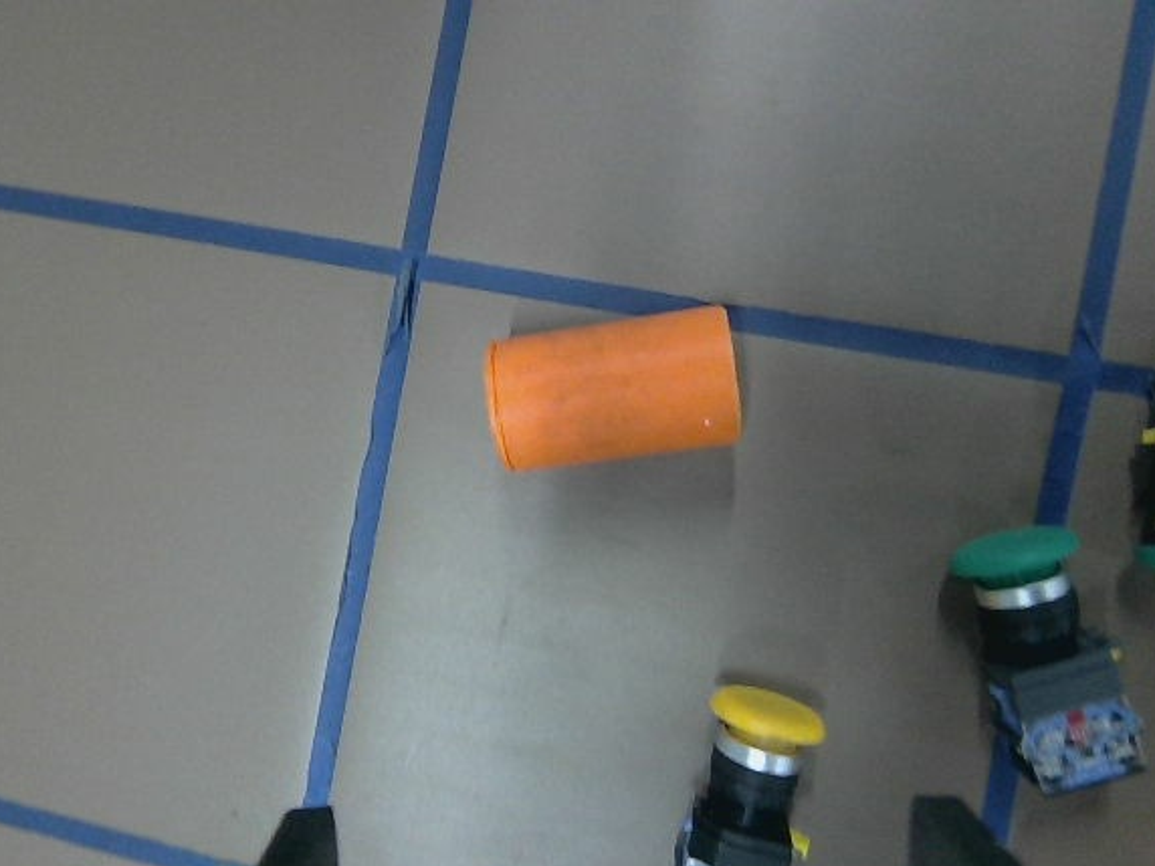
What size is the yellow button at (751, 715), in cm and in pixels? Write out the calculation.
Physical size ≈ 3.8 cm
Edges: (711, 706), (825, 734)
Size in pixels = √((825 - 711)² + (734 - 706)²) = 117 px
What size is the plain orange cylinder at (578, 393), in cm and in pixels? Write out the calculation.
Physical size ≈ 7.9 cm
Edges: (487, 405), (735, 373)
Size in pixels = √((735 - 487)² + (405 - 373)²) = 250 px
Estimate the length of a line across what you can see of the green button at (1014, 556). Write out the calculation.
Physical size ≈ 1.8 cm
Edges: (1011, 532), (1019, 584)
Size in pixels = √((1019 - 1011)² + (584 - 532)²) = 53 px
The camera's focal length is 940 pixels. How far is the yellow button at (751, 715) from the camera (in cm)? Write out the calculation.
Distance = focal length × physical size / size in pixels = 940 × 3.8 / 117 = 30.5 cm
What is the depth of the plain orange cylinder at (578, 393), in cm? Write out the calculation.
Distance = focal length × physical size / size in pixels = 940 × 7.9 / 250 = 29.7 cm
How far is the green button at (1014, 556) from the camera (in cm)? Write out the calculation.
Distance = focal length × physical size / size in pixels = 940 × 1.8 / 53 = 31.9 cm
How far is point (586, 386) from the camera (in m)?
0.30
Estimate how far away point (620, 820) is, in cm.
34.2
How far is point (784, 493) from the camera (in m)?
0.33
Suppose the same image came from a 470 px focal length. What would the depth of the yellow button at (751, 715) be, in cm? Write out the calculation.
Distance = focal length × physical size / size in pixels = 470 × 3.8 / 117 = 15.3 cm
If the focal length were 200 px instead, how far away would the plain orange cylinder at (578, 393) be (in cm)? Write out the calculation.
Distance = focal length × physical size / size in pixels = 200 × 7.9 / 250 = 6.3 cm
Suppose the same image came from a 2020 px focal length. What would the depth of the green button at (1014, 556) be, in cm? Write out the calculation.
Distance = focal length × physical size / size in pixels = 2020 × 1.8 / 53 = 68.6 cm
